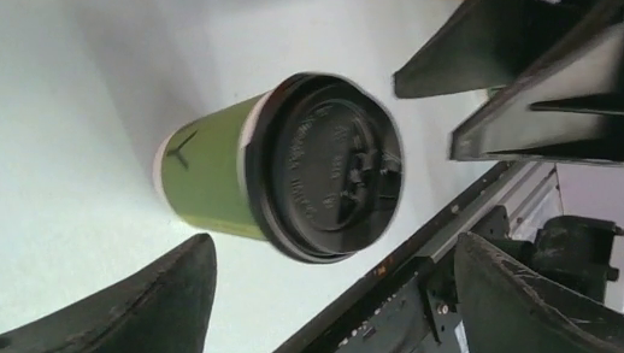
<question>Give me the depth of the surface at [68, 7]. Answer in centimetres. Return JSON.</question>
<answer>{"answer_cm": 27.5}</answer>
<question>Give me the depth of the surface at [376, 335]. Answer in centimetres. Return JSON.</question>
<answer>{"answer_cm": 44.2}</answer>
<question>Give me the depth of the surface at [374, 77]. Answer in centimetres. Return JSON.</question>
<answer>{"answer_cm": 46.1}</answer>
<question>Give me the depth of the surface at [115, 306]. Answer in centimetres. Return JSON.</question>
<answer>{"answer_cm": 9.4}</answer>
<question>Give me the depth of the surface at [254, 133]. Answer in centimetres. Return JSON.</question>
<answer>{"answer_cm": 22.1}</answer>
